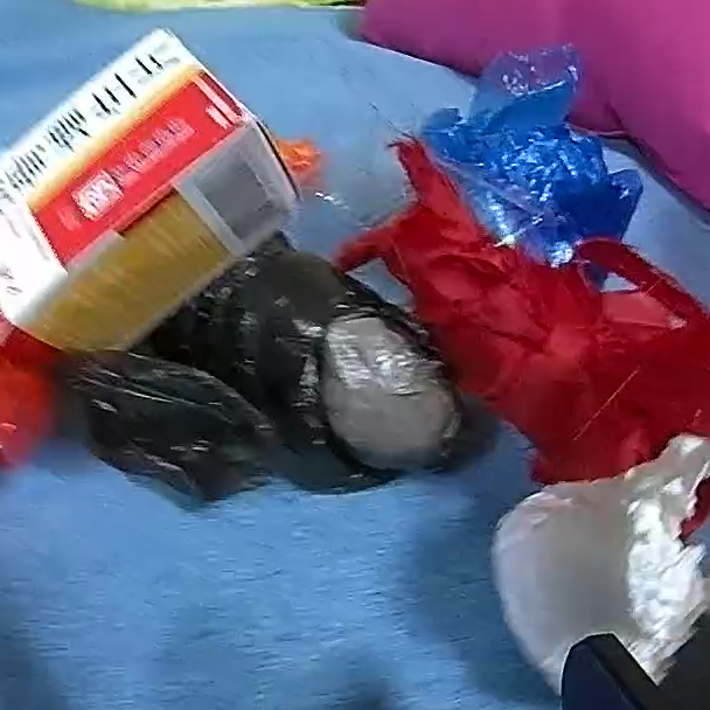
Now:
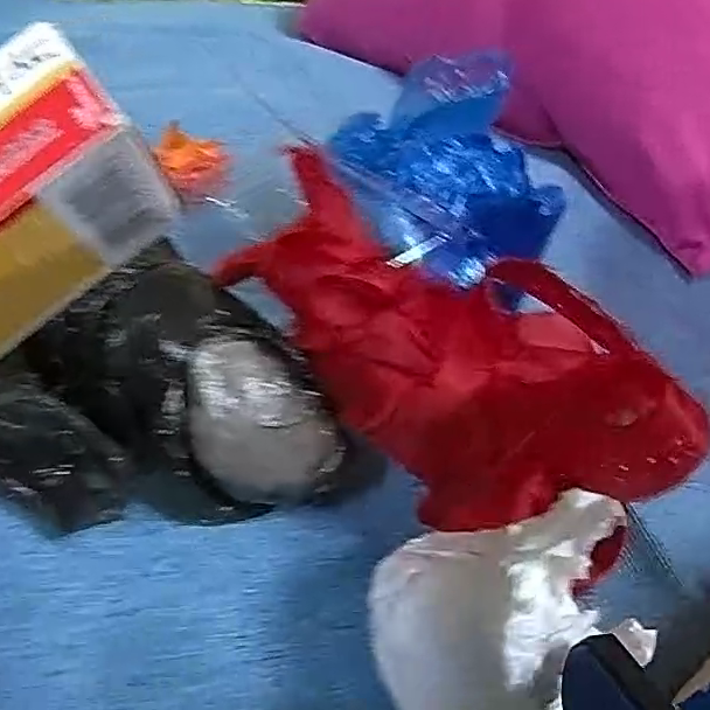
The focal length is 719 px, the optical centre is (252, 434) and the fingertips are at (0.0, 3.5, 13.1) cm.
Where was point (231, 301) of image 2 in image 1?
[353, 284]
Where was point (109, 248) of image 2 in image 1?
[235, 238]
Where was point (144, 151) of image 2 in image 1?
[269, 145]
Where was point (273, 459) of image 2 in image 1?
[404, 425]
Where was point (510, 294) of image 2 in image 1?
[597, 274]
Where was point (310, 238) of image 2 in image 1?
[424, 222]
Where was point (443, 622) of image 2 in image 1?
[565, 563]
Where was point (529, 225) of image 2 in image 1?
[610, 209]
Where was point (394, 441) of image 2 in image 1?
[510, 406]
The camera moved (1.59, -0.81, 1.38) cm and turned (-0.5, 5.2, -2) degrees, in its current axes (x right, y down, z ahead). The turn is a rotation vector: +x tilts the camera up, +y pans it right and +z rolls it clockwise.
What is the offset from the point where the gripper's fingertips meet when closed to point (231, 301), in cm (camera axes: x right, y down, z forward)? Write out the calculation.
Match in image 1: (353, 284)
Lens distortion: small
Corrected for the turn = (353, 284) rotated by (0.5, -5.2, 2) degrees = (292, 281)
Disparity in x = 292 - 231 = 61 px
Pixels from centre = 292 - 252 = 40 px
Depth = (focal length * move right - pixels from centre * move ahead) / disparity = (719 * 1.59 - 40 * 1.38) / 61 = (1143.21 - 55.2) / 61 = 1088.01 / 61 = 17.8 cm
Right of the camera = (x - centre x) * depth / focal length = (231 - 252) * 17.8 / 719 = -0.5 cm
Down from the camera = (y - centre y) * depth / focal length = (301 - 434) * 17.8 / 719 = -3.3 cm
Offset = (right, down, depth) - fingertips = (-0.5, -3.3, 17.8) - (0.0, 3.5, 13.1) = (-0.5, -6.8, 4.7) cm
Would closing now pinch that exact spot? no
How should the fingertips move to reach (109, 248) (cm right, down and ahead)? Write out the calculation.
Match in image 1: (235, 238)
Lens distortion: too large to triangulate
Depth by eye ≈ 16.8 cm
Right of the camera ≈ -3.5 cm
Down from the camera ≈ -4.5 cm
Offset = (right, down, depth) - fingertips = (-3.5, -4.5, 16.8) - (0.0, 3.5, 13.1) = (-3.5, -8.0, 3.7) cm
Would closing now pinch that exact spot? no
